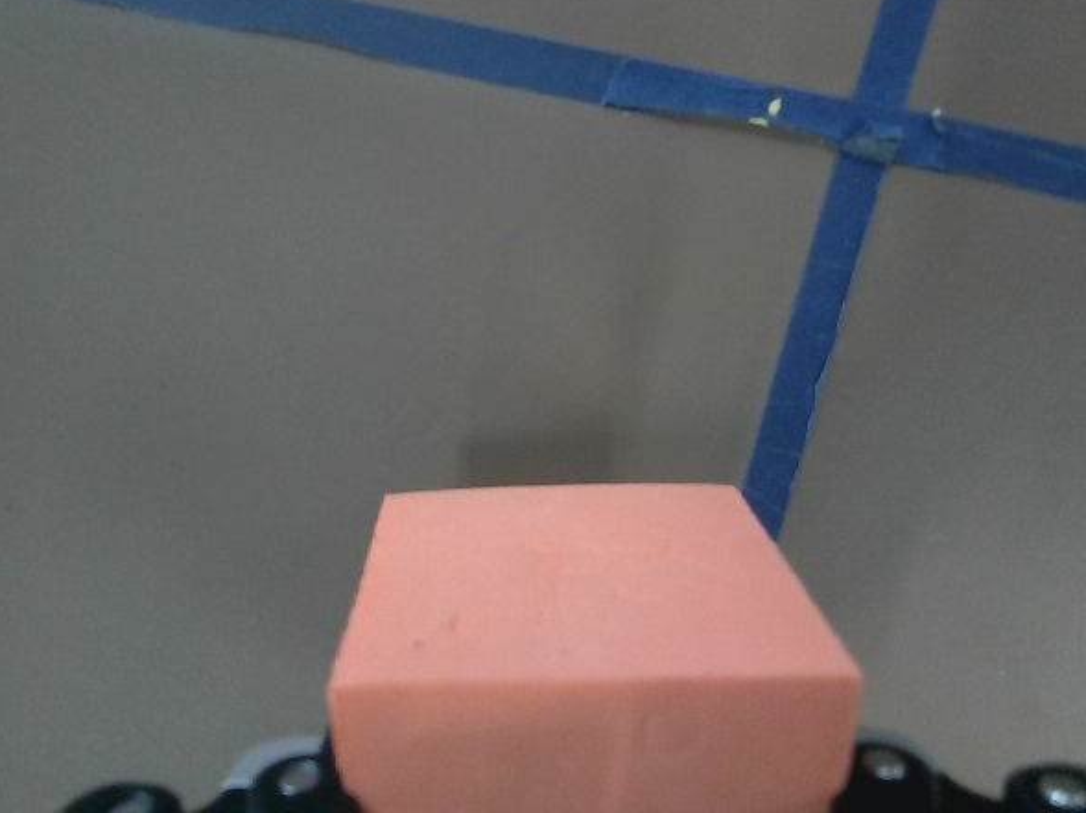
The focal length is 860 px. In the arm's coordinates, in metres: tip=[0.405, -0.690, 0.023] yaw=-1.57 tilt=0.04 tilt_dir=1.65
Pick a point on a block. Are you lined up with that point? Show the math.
Block: at (589, 648)
Where the gripper would land: (561, 633)
Error right in the picture ≈ 0.002 m
Error up in the picture ≈ 0.029 m
Picture right, in the arm's axes = (cos(yaw), sin(yaw)) = (cos(-1.57), sin(-1.57)) = (0.001, -1.000)
Picture up, in the arm's axes = (-sin(yaw), cos(yaw)) = (1.000, 0.001)
Move = error right × picture right + error up × picture up = 0.002 × (0.001, -1.000) + 0.029 × (1.000, 0.001) = (0.029, -0.002) m
New position = tip + move = (0.405, -0.690) + (0.029, -0.002) = (0.434, -0.692) m
Distance to move = √(0.029² + (-0.002)²) = 0.029 m
Lined up (within 0.02 m)? 0.029 ≥ 0.02, so no
